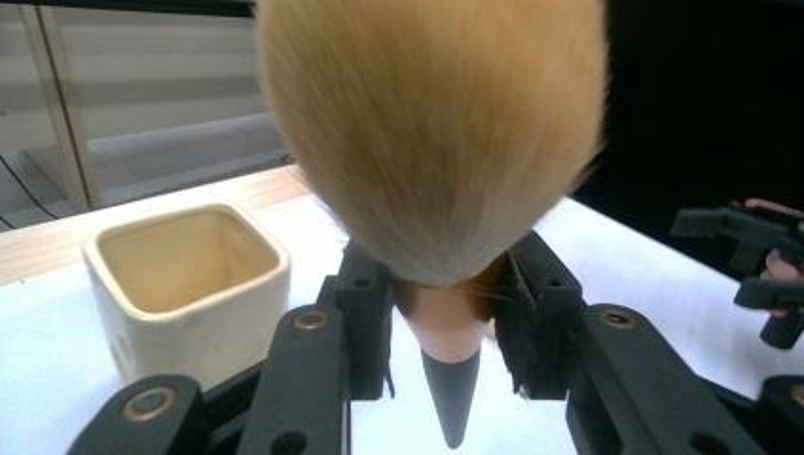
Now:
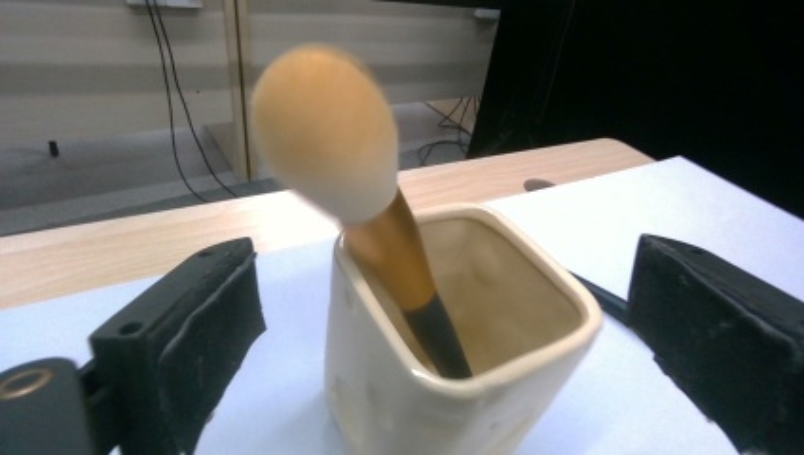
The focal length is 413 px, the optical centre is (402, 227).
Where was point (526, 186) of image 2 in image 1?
hidden
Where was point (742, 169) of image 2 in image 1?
hidden
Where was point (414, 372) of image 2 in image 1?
[130, 313]
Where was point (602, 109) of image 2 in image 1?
hidden
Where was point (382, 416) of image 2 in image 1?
[132, 357]
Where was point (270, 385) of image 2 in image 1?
[69, 374]
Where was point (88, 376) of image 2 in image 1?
on the gripper
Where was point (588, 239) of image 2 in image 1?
hidden
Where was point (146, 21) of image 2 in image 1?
out of view
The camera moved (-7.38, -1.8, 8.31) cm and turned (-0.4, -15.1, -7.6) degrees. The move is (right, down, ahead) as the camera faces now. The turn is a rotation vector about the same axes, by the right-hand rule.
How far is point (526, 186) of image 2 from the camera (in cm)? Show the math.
In image 1: hidden, so can't triangulate
Depth by eye ≈ 47.3 cm
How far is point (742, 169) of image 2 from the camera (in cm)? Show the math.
In image 1: hidden, so can't triangulate
Depth by eye ≈ 92.1 cm
